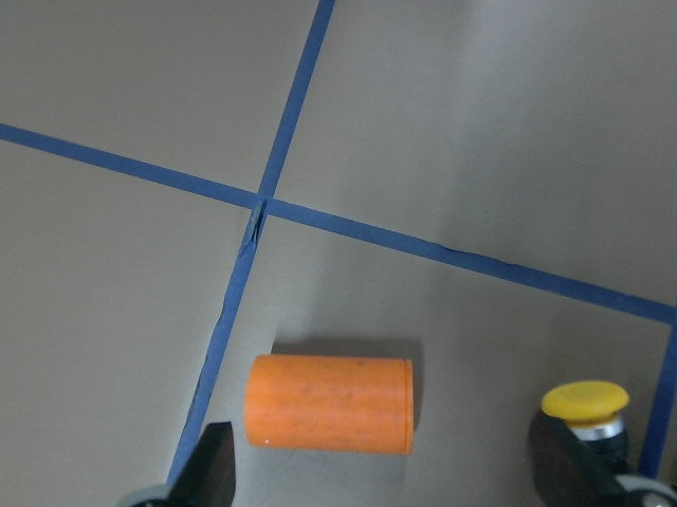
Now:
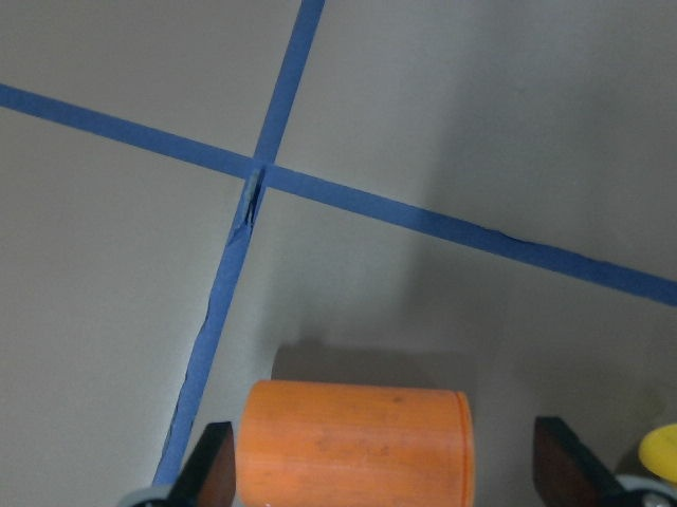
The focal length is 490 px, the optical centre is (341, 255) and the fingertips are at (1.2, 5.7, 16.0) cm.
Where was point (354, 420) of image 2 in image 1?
[329, 376]
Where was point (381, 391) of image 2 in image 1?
[350, 358]
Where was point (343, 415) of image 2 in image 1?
[320, 372]
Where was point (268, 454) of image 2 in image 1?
[266, 402]
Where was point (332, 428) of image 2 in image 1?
[313, 381]
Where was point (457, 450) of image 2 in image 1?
[401, 395]
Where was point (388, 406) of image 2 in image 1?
[354, 366]
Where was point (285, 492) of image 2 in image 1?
[278, 428]
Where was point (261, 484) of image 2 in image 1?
[261, 422]
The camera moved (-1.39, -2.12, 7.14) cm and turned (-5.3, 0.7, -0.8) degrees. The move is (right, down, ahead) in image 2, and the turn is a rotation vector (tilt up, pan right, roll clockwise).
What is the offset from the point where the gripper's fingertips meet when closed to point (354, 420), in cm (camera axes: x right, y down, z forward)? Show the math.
Match in image 1: (329, 376)
Lens distortion: small
With the camera's turn undone = (329, 376) rotated by (5.3, -0.7, 0.8) degrees = (322, 329)
Disparity in y = 329 − 420 = -91 px
Pixels from centre = 329 − 255 = 74 px
Depth = (focal length × move down − pixels from centre × move ahead) / disparity = (490 × (-2.12) − 74 × 7.14) / (-91) = (-1038.8 − 528.36) / (-91) = -1567.16 / (-91) = 17.2 cm
Right of the camera = (x − centre x) × depth / focal length = (354 − 341) × 17.2 / 490 = 0.5 cm
Down from the camera = (y − centre y) × depth / focal length = (420 − 255) × 17.2 / 490 = 5.8 cm
From the fingertips = (right, down, depth) − fingertips = (0.5, 5.8, 17.2) − (1.2, 5.7, 16.0) = (-0.7, 0.1, 1.2) cm
If I closed now, would that point be between the fingertips? maybe
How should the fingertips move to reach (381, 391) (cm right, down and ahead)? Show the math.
Match in image 1: (350, 358)
Lens distortion: small
With the camera's turn undone = (350, 358) rotated by (5.3, -0.7, 0.8) degrees = (343, 312)
Disparity in y = 312 − 391 = -79 px
Pixels from centre = 312 − 255 = 57 px
Depth = (focal length × move down − pixels from centre × move ahead) / disparity = (490 × (-2.12) − 57 × 7.14) / (-79) = (-1038.8 − 406.98) / (-79) = -1445.78 / (-79) = 18.3 cm
Right of the camera = (x − centre x) × depth / focal length = (381 − 341) × 18.3 / 490 = 1.5 cm
Down from the camera = (y − centre y) × depth / focal length = (391 − 255) × 18.3 / 490 = 5.1 cm
From the fingertips = (right, down, depth) − fingertips = (1.5, 5.1, 18.3) − (1.2, 5.7, 16.0) = (0.3, -0.6, 2.3) cm
If I closed now, would that point be between the fingertips? no
